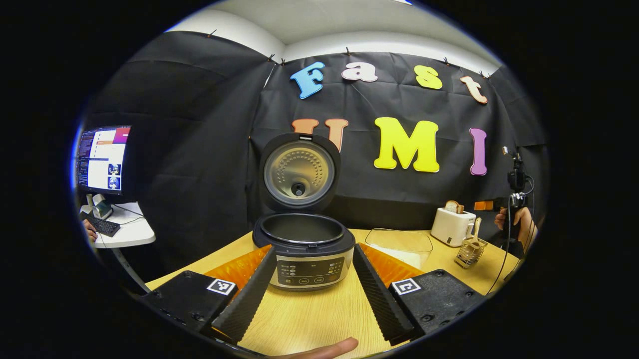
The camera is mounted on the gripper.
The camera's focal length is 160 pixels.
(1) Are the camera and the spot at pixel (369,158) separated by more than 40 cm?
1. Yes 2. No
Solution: 1.
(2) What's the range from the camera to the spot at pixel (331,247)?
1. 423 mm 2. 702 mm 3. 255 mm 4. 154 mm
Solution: 3.
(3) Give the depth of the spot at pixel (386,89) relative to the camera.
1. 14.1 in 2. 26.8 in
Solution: 2.
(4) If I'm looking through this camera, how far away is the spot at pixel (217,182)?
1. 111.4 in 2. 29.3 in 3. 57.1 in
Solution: 2.
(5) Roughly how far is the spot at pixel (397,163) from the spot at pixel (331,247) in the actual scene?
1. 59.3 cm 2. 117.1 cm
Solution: 1.
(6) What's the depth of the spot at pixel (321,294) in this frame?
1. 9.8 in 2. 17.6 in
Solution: 1.
